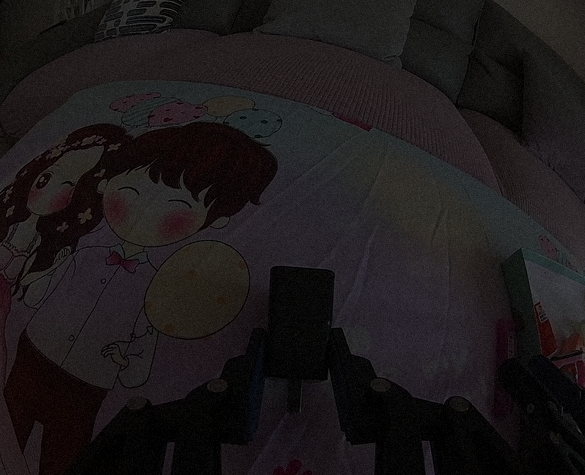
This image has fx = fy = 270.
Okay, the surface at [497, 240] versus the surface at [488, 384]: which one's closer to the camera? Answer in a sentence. The surface at [488, 384] sits closer.
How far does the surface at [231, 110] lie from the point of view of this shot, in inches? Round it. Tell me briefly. Estimated at 10 inches.
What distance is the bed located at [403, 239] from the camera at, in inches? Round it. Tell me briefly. About 8 inches from the camera.
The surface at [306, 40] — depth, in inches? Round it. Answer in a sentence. It's about 21 inches away.
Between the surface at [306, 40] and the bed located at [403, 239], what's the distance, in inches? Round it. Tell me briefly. Straight line: 24 inches.
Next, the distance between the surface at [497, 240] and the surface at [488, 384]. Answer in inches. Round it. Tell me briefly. Around 6 inches.
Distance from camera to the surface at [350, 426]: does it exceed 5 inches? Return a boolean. False
